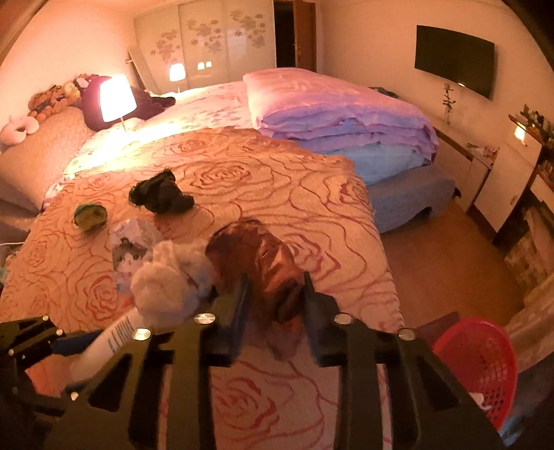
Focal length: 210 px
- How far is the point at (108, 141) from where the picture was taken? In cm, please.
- 83 cm
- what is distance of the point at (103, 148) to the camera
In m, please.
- 0.80 m
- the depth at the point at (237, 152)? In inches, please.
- 14 in
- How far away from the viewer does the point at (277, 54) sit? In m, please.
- 2.66 m
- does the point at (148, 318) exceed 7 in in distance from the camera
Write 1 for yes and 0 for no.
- 0
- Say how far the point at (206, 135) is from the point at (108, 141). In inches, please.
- 35 in
